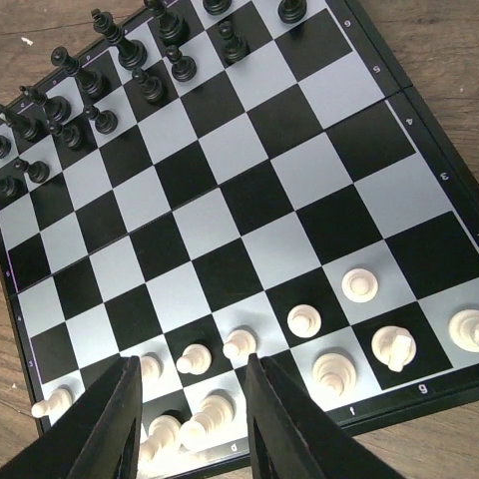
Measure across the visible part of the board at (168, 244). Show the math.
Physical size ≈ 28.2 cm
Endpoints: (5, 290), (462, 162)
Apparent size = sqrt((462 - 5)^2 + (290 - 162)^2) = 475 px
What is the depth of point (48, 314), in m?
0.256
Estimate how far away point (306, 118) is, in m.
0.208
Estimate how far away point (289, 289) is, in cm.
19.9
